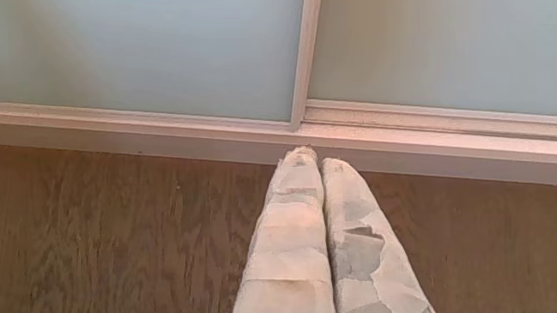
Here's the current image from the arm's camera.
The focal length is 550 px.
Input: Work out how far the cream bottom rail seen at column 486, row 149 is from the camera's viewpoint. In cm, please. Tell me briefly.
Output: It's 74.4 centimeters away.
Input: Work out how far the spot at column 230, row 241 is from the camera's viewpoint. In cm, please. Tell me briefly.
Output: It's 73.0 centimeters away.
Input: Work out how far the spot at column 118, row 63 is from the camera's viewpoint. In cm, please. Tell me briefly.
Output: It's 65.3 centimeters away.
Input: Work out how far the spot at column 261, row 158 is from the camera's viewpoint. In cm, please. Tell me briefly.
Output: It's 78.2 centimeters away.
